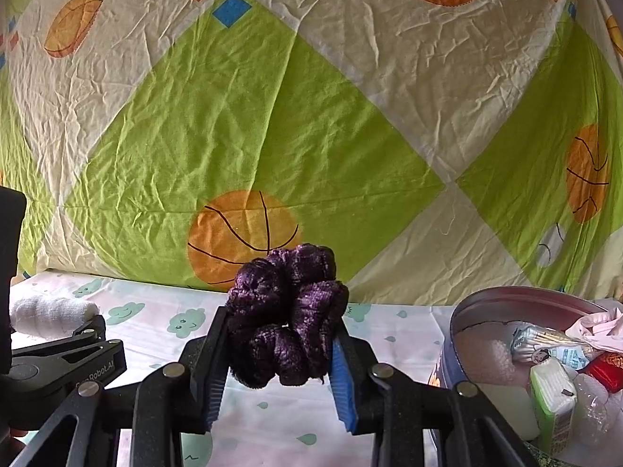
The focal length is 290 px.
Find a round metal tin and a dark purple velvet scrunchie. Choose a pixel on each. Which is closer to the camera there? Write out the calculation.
Round metal tin: pixel (509, 300), depth: about 25.6 cm
Dark purple velvet scrunchie: pixel (289, 314), depth: about 10.8 cm
Comparison: 10.8 < 25.6
Closer to the camera: dark purple velvet scrunchie
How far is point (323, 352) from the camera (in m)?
0.097
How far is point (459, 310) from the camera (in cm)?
22.7
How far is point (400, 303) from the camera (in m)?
0.375
